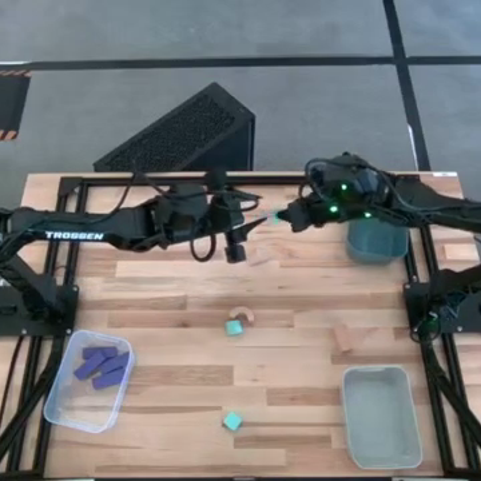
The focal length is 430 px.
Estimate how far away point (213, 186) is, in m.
0.811
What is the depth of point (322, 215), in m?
0.800
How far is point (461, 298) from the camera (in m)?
0.881
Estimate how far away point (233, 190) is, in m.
0.809
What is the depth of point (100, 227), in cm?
71.3
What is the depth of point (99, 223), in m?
0.716
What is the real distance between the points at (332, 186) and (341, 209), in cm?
5.4
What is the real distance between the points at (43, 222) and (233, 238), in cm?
33.2
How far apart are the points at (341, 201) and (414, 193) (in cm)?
12.5
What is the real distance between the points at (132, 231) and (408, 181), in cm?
47.3
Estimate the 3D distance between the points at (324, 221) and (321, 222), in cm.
0.6
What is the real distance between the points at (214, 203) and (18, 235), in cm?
32.2
